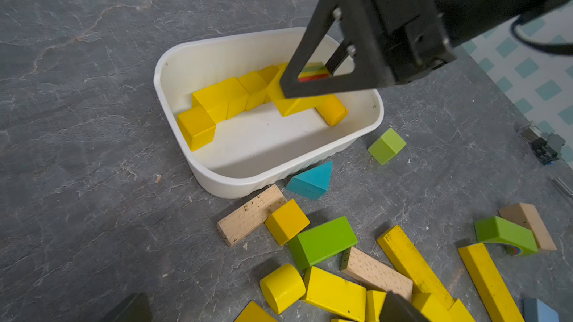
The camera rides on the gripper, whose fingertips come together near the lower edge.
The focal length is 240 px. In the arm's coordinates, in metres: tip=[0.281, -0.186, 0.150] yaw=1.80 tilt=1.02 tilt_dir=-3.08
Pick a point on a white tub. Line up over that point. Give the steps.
White tub: at (270, 141)
Going straight down, the gripper lands at: (221, 316)
Gap right in the picture: about 0.044 m
Gap up in the picture: about 0.179 m
Picture right, in the arm's axes = (cos(yaw), sin(yaw)) = (cos(1.80), sin(1.80)) = (-0.227, 0.974)
Picture up, in the arm's axes = (-sin(yaw), cos(yaw)) = (-0.974, -0.227)
Move = gap right * picture right + gap up * picture up = 0.044 * (-0.227, 0.974) + 0.179 * (-0.974, -0.227) = (-0.184, 0.002) m
New position = tip + move = (0.281, -0.186) + (-0.184, 0.002) = (0.097, -0.184) m
Distance to move = sqrt((-0.184)^2 + 0.002^2) = 0.184 m
Already lined up (within 0.02 m)? 0.184 >= 0.02, so no
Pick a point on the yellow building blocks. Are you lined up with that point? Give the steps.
Yellow building blocks: at (335, 293)
Going straight down, the gripper lands at: (221, 316)
Gap right in the picture: about 0.104 m
Gap up in the picture: about 0.017 m
Picture right, in the arm's axes = (cos(yaw), sin(yaw)) = (cos(1.80), sin(1.80)) = (-0.227, 0.974)
Picture up, in the arm's axes = (-sin(yaw), cos(yaw)) = (-0.974, -0.227)
Move = gap right * picture right + gap up * picture up = 0.104 * (-0.227, 0.974) + 0.017 * (-0.974, -0.227) = (-0.040, 0.097) m
New position = tip + move = (0.281, -0.186) + (-0.040, 0.097) = (0.241, -0.089) m
Distance to move = sqrt((-0.040)^2 + 0.097^2) = 0.105 m
Lined up (within 0.02 m)? 0.105 >= 0.02, so no
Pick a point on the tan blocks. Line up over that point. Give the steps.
Tan blocks: at (249, 216)
Going straight down, the gripper lands at: (221, 316)
Gap right in the picture: about 0.019 m
Gap up in the picture: about 0.081 m
Picture right, in the arm's axes = (cos(yaw), sin(yaw)) = (cos(1.80), sin(1.80)) = (-0.227, 0.974)
Picture up, in the arm's axes = (-sin(yaw), cos(yaw)) = (-0.974, -0.227)
Move = gap right * picture right + gap up * picture up = 0.019 * (-0.227, 0.974) + 0.081 * (-0.974, -0.227) = (-0.083, 0.000) m
New position = tip + move = (0.281, -0.186) + (-0.083, 0.000) = (0.198, -0.186) m
Distance to move = sqrt((-0.083)^2 + 0.000^2) = 0.083 m
Already lined up (within 0.02 m)? 0.083 >= 0.02, so no
